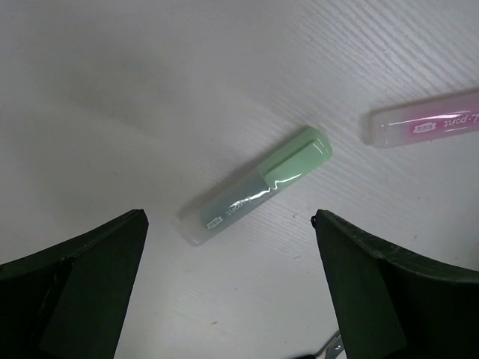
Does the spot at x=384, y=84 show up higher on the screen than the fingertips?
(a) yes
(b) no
a
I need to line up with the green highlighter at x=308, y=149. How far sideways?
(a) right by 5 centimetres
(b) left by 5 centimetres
a
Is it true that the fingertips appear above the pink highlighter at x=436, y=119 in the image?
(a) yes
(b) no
b
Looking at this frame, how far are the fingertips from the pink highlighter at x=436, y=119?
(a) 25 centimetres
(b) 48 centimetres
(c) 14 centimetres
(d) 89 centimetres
c
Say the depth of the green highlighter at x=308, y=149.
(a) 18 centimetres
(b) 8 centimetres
a
